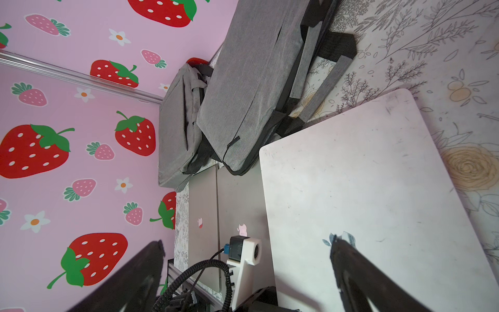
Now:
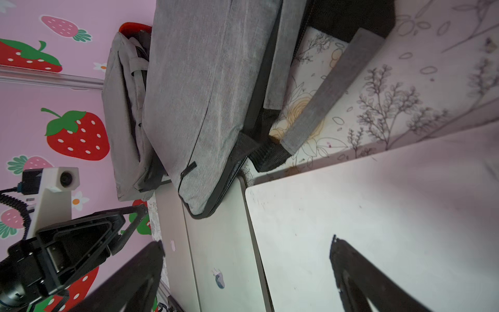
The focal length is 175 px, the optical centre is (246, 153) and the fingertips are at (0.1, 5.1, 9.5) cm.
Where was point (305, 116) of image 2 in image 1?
[313, 100]
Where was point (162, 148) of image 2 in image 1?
[213, 132]
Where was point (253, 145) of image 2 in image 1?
[281, 115]
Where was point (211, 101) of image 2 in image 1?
[255, 97]
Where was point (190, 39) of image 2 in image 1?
[245, 64]
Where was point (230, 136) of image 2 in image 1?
[266, 113]
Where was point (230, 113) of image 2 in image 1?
[268, 100]
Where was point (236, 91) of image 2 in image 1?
[273, 87]
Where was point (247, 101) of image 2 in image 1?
[280, 92]
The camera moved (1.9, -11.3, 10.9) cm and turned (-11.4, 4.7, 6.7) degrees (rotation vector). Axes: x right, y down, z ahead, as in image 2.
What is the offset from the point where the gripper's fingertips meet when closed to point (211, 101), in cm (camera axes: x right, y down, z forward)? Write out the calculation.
Match in image 1: (255, 97)
Lens distortion: small, but non-square pixels can throw off triangulation
Depth by eye ≈ 21.9 cm
Right of the camera ≈ -4.4 cm
Down from the camera ≈ -6.0 cm
Offset = (right, down, depth) - fingertips = (-4.4, -6.0, 21.9) - (0.1, 5.1, 9.5) = (-4.5, -11.1, 12.4) cm
Between the fingers? no
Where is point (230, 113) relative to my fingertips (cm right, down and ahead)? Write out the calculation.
Match in image 1: (268, 100)
Lens distortion: small, but non-square pixels can throw off triangulation
Depth by eye ≈ 19.0 cm
Right of the camera ≈ -1.7 cm
Down from the camera ≈ -4.0 cm
Offset = (right, down, depth) - fingertips = (-1.7, -4.0, 19.0) - (0.1, 5.1, 9.5) = (-1.8, -9.1, 9.5) cm
Between the fingers? no
